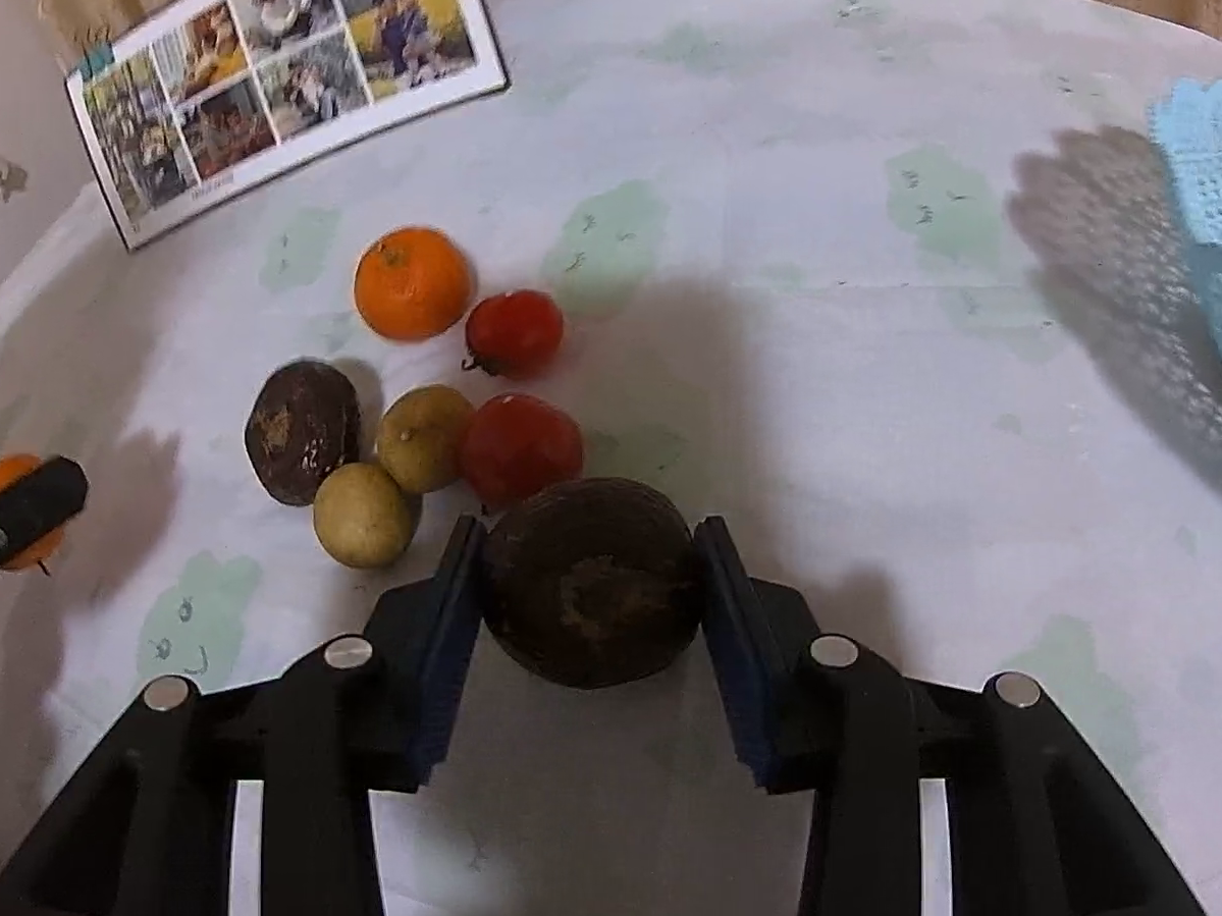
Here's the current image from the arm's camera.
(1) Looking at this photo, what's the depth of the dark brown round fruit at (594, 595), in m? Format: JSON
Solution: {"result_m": 0.099}
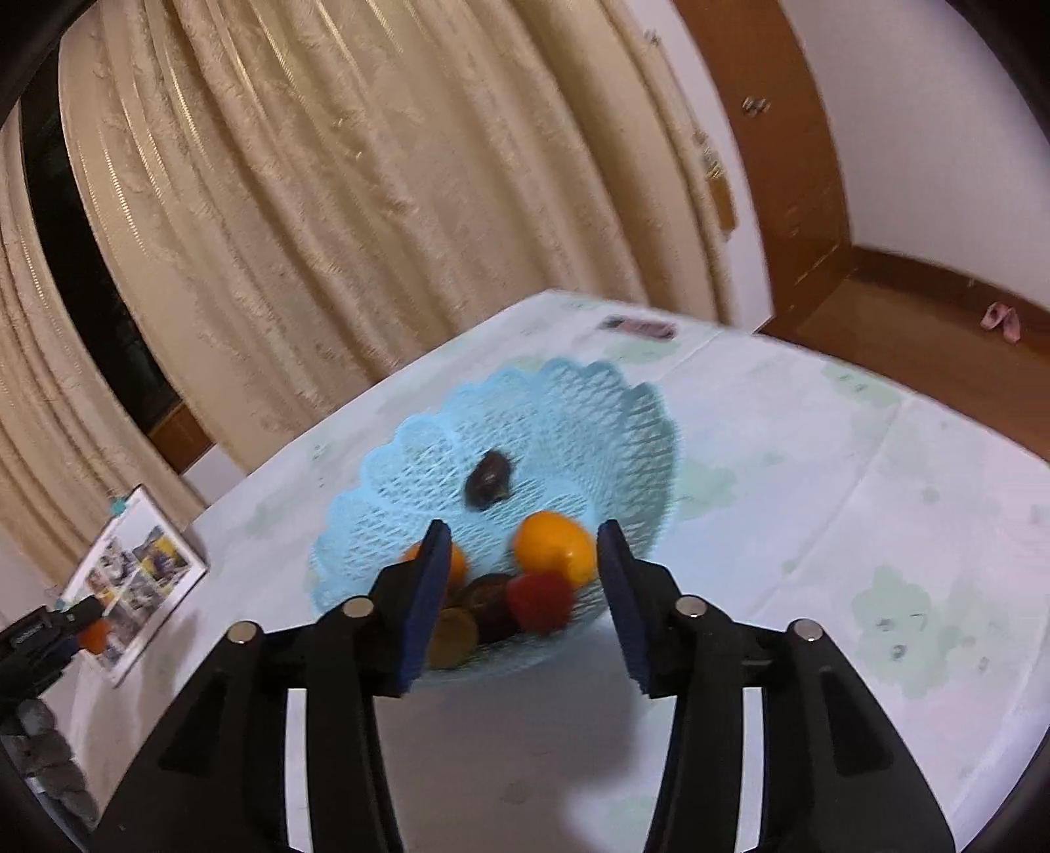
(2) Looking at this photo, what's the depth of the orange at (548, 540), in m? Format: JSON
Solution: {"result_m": 0.180}
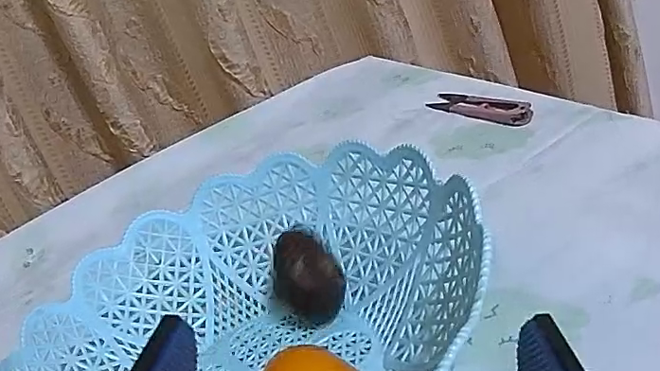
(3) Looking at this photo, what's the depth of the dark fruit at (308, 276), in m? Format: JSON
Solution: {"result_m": 0.252}
